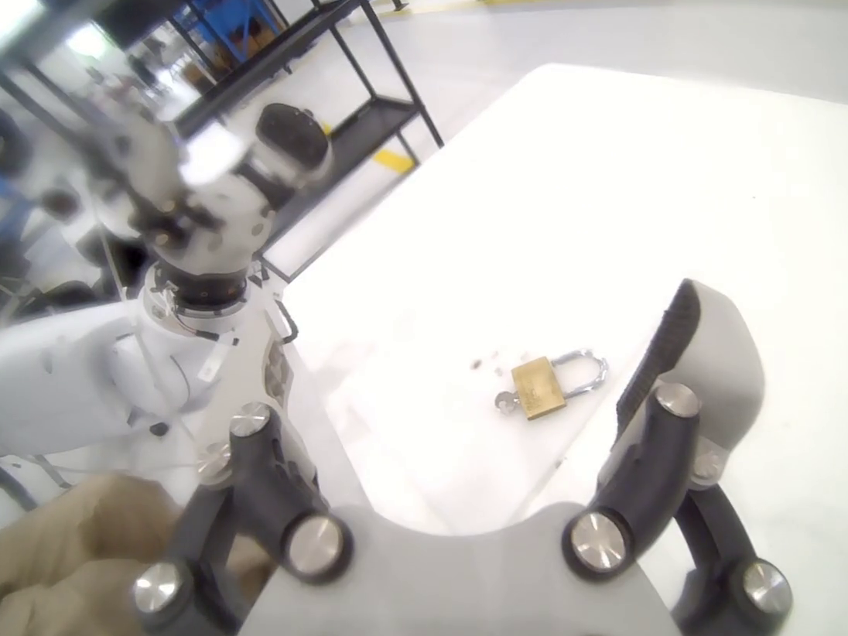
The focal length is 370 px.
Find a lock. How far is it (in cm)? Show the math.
Location: (540, 394)
Edge pixels: (496, 404), (606, 360)
Size in pixels = √((606 − 496)² + (404 − 360)²) = 118 px
Physical size ≈ 10.0 cm
Distance from the camera = focal length × physical size / size in pixels = 370 × 10.0 / 118 = 31.4 cm
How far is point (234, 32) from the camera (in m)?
2.945
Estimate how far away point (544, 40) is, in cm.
200.2
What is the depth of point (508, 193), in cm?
47.7
